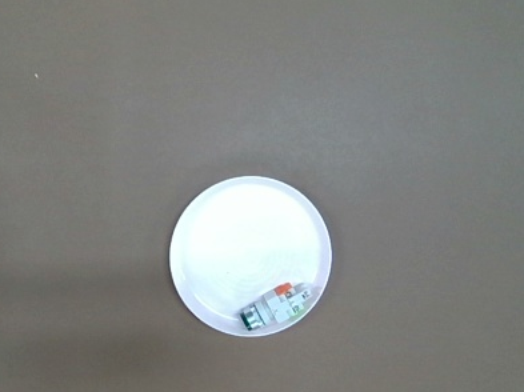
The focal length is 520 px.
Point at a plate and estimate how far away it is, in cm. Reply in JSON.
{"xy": [250, 235], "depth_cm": 59.9}
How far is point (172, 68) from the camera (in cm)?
58.7
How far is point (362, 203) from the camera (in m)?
0.597
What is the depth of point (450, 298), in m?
0.605
